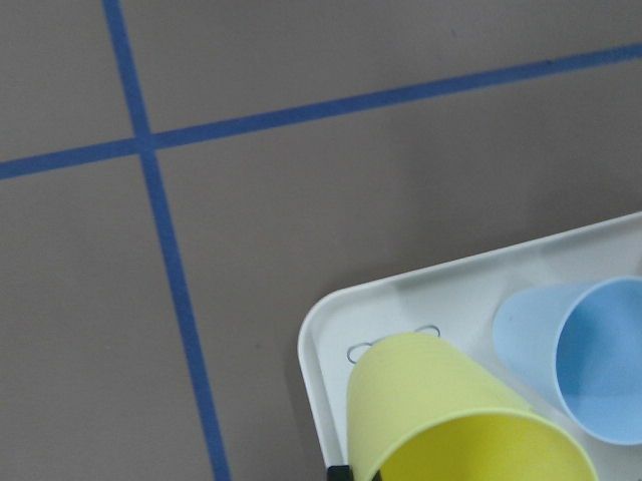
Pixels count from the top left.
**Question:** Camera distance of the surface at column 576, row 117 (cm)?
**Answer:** 30.9 cm

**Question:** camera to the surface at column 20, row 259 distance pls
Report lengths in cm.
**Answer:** 26.9 cm

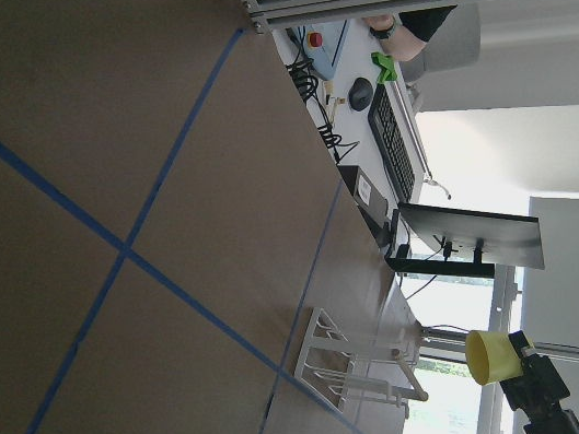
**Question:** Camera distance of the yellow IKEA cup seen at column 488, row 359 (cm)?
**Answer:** 76.4 cm

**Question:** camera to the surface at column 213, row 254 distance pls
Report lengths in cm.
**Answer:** 66.8 cm

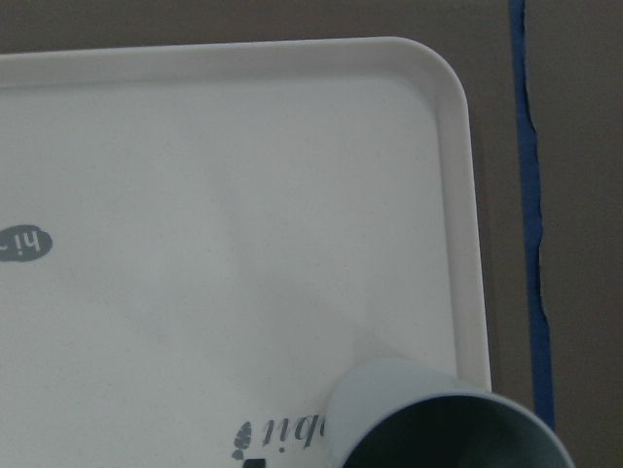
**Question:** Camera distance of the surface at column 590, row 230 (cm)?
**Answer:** 22.2 cm

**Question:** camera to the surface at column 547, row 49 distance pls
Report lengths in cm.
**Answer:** 22.3 cm

